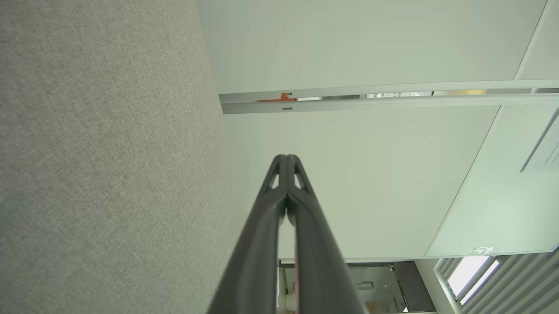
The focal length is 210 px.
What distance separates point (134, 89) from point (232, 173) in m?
0.30

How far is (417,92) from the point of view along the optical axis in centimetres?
67.0

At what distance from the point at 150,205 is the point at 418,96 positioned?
77.6cm

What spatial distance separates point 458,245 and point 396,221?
0.39m

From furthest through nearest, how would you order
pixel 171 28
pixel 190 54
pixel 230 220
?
pixel 230 220 > pixel 190 54 > pixel 171 28

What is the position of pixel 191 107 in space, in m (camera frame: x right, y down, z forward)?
(-0.122, -0.058, 0.291)

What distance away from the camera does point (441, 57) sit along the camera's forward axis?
61.3 cm

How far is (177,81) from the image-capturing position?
0.26m

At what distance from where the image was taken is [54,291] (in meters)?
0.12

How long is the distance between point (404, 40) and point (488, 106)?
15.15 inches

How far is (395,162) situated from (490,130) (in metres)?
0.33

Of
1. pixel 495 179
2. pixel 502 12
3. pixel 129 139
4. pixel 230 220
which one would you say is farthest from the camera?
pixel 495 179

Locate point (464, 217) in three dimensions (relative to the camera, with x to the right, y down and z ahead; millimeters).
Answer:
(836, 309, 931)

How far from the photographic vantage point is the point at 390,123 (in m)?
0.74

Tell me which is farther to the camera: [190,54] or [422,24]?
[422,24]

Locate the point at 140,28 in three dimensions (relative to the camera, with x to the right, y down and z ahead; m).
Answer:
(-0.135, -0.118, 0.199)

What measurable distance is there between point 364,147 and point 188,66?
682mm

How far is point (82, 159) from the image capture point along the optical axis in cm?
14.2

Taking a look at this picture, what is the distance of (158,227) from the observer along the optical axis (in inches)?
8.49

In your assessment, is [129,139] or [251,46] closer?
[129,139]

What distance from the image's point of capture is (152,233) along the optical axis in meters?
0.21

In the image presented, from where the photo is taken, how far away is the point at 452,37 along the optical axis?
1.909 ft

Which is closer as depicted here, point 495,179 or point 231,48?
point 231,48
